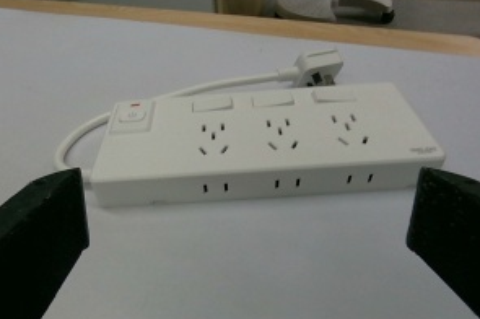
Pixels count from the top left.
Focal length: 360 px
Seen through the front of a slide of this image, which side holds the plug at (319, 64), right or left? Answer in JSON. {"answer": "right"}
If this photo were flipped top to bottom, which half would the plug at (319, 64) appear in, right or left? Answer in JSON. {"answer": "right"}
